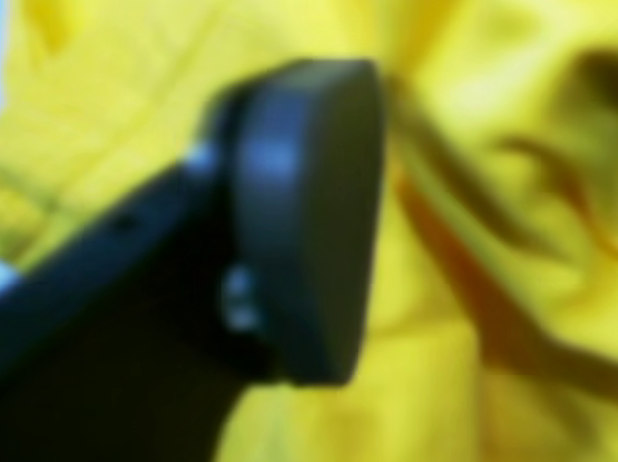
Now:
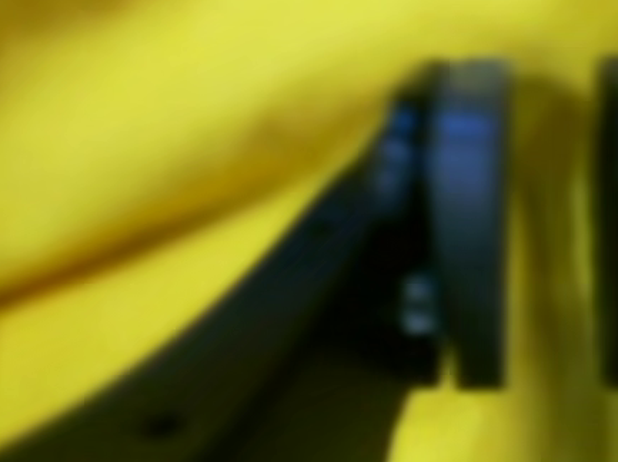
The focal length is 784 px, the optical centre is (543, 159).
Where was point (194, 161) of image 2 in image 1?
out of view
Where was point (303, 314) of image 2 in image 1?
on the gripper
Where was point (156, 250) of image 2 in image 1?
out of view
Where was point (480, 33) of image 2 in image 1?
out of view
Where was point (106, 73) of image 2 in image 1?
out of view
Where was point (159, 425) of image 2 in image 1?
on the gripper
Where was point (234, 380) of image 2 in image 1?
on the gripper
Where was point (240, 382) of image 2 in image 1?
on the gripper
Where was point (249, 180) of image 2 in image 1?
out of view
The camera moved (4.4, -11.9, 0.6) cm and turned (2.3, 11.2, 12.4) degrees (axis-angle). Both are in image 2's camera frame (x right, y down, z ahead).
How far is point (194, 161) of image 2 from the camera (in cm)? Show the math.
Match in image 1: out of view, so can't triangulate
Estimated depth: about 13.3 cm
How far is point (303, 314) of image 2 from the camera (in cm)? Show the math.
Match in image 1: it moves with the camera, so can't triangulate
Estimated depth: about 7.3 cm
